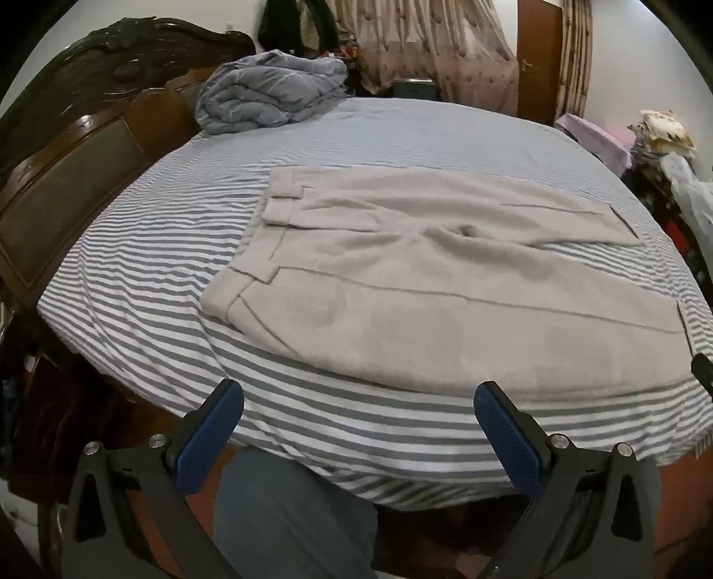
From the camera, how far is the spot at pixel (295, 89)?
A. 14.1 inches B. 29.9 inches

B. 29.9 inches

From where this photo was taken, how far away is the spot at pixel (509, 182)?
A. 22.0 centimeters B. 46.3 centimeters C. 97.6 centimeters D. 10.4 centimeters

B. 46.3 centimeters

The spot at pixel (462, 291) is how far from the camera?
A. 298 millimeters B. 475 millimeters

A. 298 millimeters

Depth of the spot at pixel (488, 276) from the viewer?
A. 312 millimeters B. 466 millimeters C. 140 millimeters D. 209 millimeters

A. 312 millimeters

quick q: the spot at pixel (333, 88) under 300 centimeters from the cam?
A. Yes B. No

A. Yes

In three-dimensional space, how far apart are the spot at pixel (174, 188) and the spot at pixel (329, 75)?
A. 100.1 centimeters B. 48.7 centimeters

A. 100.1 centimeters

